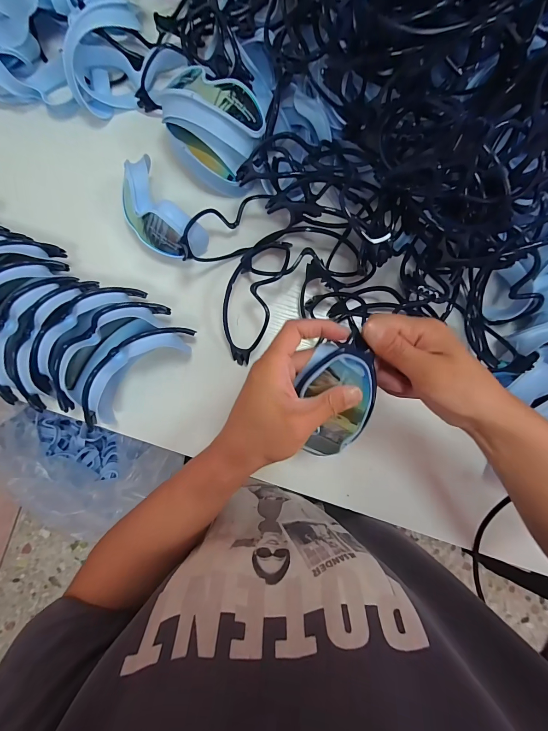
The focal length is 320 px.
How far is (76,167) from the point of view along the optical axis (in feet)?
1.341

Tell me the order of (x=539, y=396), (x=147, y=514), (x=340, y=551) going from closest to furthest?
(x=340, y=551), (x=147, y=514), (x=539, y=396)

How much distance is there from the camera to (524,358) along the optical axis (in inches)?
13.58

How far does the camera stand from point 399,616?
0.627 ft

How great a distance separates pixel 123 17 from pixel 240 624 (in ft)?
2.020

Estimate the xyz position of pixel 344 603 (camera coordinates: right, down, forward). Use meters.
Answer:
(0.044, 0.148, 0.199)

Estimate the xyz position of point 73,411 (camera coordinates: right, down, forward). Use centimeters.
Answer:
(-22.6, 5.2, 36.2)

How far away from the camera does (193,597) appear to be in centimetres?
20.5

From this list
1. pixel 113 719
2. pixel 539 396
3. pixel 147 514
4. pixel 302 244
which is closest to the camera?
pixel 113 719

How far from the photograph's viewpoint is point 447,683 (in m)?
0.160

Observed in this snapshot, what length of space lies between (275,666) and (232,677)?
0.023m

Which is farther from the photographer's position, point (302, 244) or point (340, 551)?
point (302, 244)

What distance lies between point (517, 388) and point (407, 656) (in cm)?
27.8

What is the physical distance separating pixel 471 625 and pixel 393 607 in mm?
57

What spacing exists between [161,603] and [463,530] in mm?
338

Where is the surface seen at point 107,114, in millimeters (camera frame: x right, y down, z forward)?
(-213, -321, 411)

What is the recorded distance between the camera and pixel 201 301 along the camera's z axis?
0.402 meters

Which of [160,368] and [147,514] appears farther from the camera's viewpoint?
[160,368]

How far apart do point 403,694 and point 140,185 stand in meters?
0.457

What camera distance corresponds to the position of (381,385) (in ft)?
0.823

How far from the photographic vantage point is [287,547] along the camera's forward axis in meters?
0.248

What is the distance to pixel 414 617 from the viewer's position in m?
0.190

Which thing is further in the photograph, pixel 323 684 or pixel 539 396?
pixel 539 396
